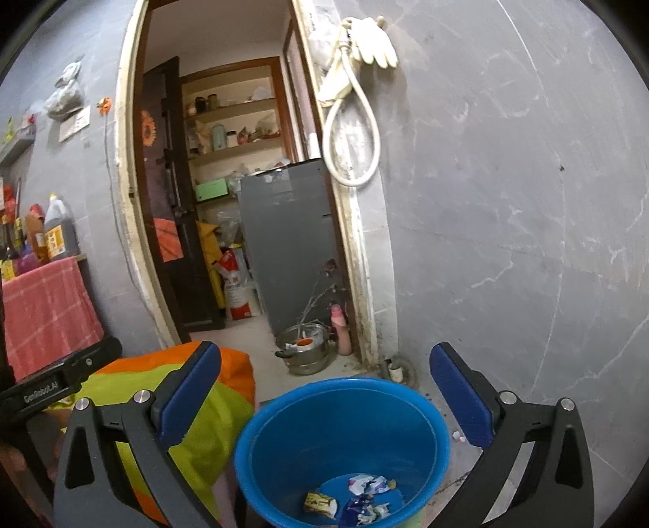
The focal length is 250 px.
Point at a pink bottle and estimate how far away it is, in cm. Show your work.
Position in the image: (339, 321)
Edge pixels: (335, 304), (346, 355)
Apparent span = √((346 − 335)² + (355 − 304)²) = 52 px
Actual span ≈ 23.6 cm
Distance = focal length × actual span ÷ apparent span = 250 × 23.6 ÷ 52 = 113.5 cm
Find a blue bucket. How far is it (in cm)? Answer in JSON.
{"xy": [323, 431], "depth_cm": 37.2}
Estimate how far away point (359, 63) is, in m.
0.540
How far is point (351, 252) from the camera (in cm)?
83.1
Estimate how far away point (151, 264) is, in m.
0.691
